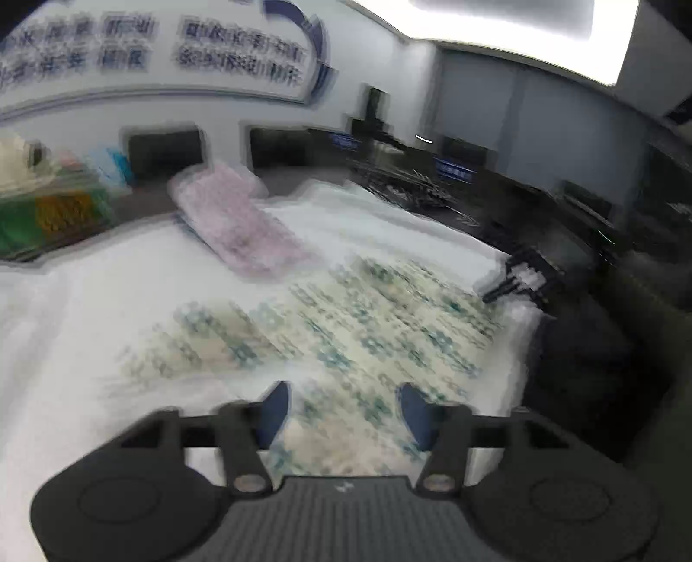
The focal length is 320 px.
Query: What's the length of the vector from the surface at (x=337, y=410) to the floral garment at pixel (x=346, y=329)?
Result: 13.2 cm or so.
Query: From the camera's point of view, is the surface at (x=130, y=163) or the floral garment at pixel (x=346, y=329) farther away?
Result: The surface at (x=130, y=163) is the more distant one.
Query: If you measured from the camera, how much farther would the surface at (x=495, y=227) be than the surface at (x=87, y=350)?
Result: Depth difference is 72.8 cm.
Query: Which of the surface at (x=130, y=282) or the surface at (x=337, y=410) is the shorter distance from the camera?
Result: Closer: the surface at (x=337, y=410)
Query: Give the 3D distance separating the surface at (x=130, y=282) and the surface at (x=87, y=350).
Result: I get 15.1 cm.
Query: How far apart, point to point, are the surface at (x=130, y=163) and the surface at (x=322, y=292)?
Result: 148.9 cm
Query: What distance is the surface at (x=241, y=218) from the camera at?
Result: Its depth is about 52.9 cm.
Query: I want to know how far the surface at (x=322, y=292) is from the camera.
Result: 47.1 cm.
